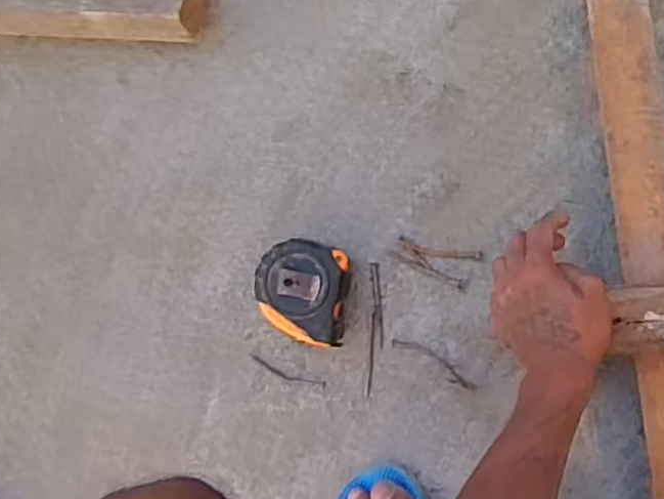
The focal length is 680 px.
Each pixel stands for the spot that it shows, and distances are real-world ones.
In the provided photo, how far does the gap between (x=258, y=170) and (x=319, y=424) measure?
9.46 inches

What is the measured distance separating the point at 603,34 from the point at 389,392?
14.09 inches

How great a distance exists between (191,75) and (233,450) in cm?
35.1

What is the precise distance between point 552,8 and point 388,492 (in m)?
0.446

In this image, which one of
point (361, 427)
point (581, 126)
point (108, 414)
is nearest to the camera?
point (581, 126)

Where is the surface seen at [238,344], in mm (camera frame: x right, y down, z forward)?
(-83, 88, 651)

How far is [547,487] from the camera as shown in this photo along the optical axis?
40.6cm

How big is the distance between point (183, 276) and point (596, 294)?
1.245 ft

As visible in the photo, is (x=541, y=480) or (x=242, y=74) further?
(x=242, y=74)

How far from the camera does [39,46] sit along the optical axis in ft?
2.292

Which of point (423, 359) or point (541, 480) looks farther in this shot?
point (423, 359)

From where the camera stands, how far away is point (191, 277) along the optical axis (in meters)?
0.662

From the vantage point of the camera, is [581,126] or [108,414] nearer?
[581,126]

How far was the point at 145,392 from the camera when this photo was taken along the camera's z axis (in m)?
0.677

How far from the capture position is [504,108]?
1.927 feet

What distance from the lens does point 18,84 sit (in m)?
0.705

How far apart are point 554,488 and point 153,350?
405mm

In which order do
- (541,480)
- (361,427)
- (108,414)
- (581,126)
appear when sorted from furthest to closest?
1. (108,414)
2. (361,427)
3. (581,126)
4. (541,480)

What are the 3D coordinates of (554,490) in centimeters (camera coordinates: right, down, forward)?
(13.7, 14.8, 40.8)

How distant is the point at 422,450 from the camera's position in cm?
61.1

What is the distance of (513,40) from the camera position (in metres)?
0.587

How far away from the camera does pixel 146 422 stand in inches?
26.72

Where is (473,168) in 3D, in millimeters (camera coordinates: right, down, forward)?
(127, -72, 595)
